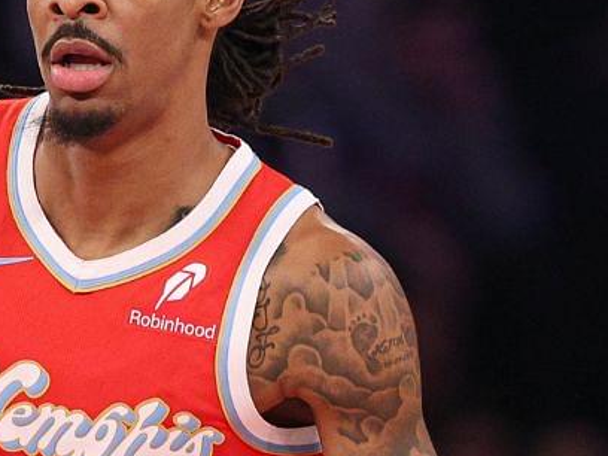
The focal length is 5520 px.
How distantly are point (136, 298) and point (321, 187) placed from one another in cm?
1388

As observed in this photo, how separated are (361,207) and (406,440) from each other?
14.1 meters

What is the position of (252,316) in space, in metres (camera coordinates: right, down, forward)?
(-0.08, 0.13, 8.35)

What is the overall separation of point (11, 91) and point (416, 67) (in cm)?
1333

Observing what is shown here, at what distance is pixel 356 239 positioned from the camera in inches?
337

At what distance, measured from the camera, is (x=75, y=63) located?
841 cm

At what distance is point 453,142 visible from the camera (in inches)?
903

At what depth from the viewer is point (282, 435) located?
8.47 meters

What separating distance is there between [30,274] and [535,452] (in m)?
11.1

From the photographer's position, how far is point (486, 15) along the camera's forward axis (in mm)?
23072

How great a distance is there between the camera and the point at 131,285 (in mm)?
8472

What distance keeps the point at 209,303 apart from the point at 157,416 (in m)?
0.19

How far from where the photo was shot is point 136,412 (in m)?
8.34

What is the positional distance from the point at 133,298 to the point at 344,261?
0.33m

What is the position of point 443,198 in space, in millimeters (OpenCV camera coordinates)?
(582, -121, 23084)

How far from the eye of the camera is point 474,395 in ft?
67.0

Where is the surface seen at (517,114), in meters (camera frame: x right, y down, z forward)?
(0.89, -0.47, 23.04)

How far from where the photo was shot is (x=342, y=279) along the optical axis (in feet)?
27.4
